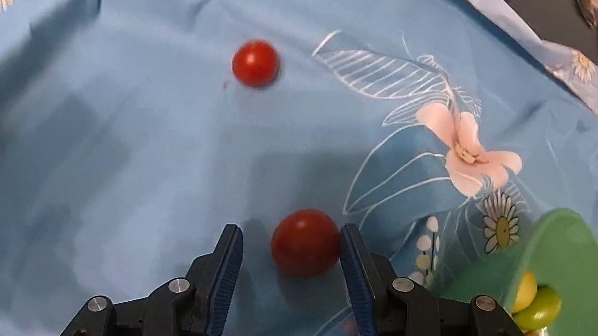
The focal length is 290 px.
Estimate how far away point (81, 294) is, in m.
0.098
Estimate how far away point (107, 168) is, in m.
0.130
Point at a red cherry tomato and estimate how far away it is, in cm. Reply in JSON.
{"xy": [306, 240], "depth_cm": 11.7}
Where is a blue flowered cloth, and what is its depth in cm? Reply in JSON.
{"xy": [108, 144], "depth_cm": 13.6}
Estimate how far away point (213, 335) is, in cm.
6.6
